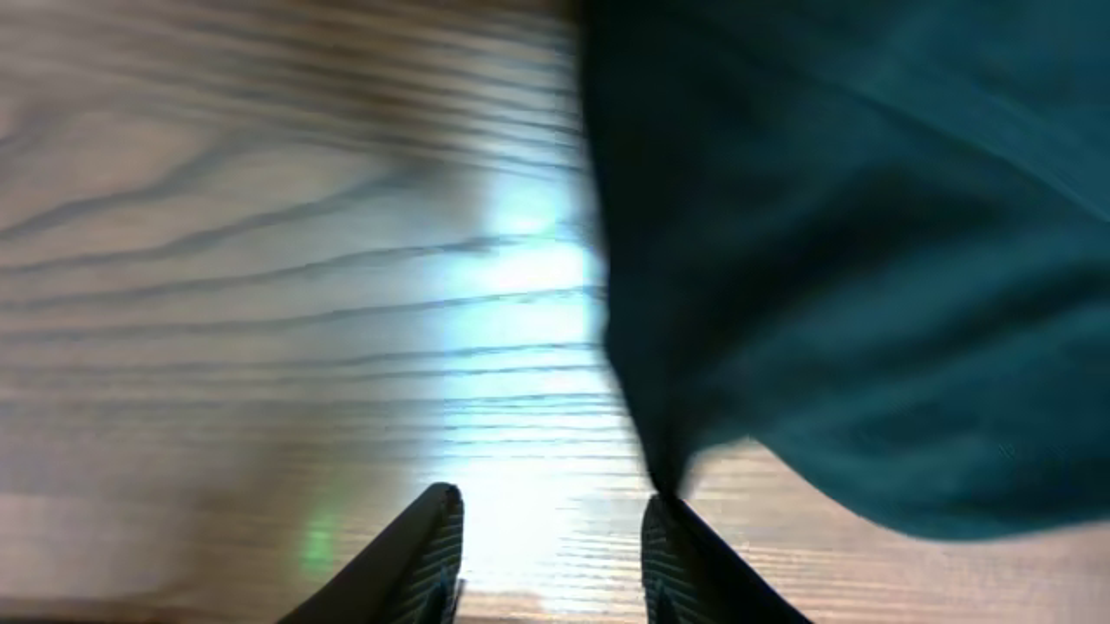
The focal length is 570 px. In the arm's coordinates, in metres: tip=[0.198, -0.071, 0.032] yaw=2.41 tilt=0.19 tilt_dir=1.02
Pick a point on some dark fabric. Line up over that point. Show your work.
Dark fabric: at (850, 148)
Going straight down, the gripper lands at: (546, 343)
Error right in the image ≈ 0.056 m
Error up in the image ≈ 0.047 m
Image right, in the arm's axes = (cos(yaw), sin(yaw)) = (cos(2.41), sin(2.41)) = (-0.744, 0.668)
Image up, in the arm's axes = (-sin(yaw), cos(yaw)) = (-0.668, -0.744)
Move = error right × image right + error up × image up = 0.056 × (-0.744, 0.668) + 0.047 × (-0.668, -0.744) = (-0.073, 0.002) m
Target = tip + move = (0.198, -0.071) + (-0.073, 0.002) = (0.125, -0.069) m
Length of the move = √((-0.073)² + 0.002²) = 0.073 m
Lined up before moving (within 0.02 m)? 0.073 ≥ 0.02, so no
